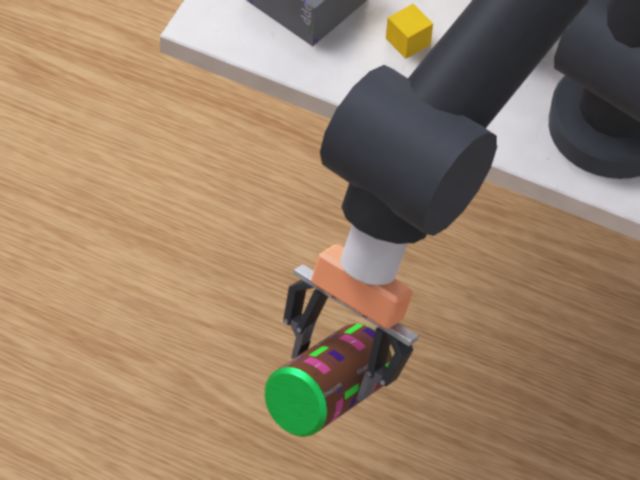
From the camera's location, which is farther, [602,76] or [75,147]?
[75,147]

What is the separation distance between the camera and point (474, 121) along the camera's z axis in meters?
1.960

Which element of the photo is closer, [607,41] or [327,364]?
[327,364]

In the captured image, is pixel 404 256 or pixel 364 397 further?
pixel 404 256

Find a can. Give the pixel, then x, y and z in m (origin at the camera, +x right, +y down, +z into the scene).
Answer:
(321, 381), at (0.001, 0.124, 2.048)

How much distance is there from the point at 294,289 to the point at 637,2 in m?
0.448

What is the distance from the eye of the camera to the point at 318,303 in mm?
2079

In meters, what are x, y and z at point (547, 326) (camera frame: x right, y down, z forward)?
(0.305, 0.116, 3.118)

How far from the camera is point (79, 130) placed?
3278 mm

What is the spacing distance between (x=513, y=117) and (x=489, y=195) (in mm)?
841

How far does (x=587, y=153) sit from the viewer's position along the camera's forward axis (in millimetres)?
2341

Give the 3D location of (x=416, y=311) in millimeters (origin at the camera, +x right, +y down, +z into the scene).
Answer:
(129, 96, 3124)

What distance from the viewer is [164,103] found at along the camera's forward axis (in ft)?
10.870

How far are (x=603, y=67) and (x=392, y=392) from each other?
881mm

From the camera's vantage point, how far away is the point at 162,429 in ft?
9.844

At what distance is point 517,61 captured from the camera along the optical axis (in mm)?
1968

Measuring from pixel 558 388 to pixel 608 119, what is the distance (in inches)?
31.34

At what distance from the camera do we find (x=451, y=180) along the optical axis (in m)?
1.936
